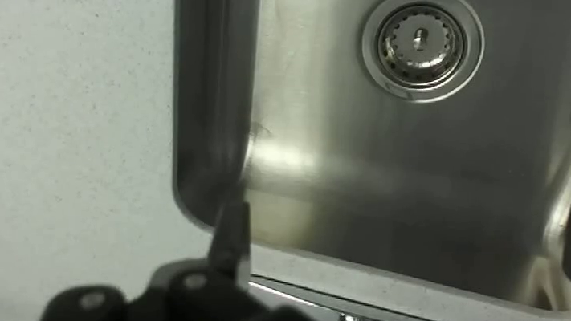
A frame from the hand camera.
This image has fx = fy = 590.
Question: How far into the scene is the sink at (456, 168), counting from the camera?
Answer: 62 centimeters.

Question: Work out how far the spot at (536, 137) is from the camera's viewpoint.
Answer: 58 centimeters.

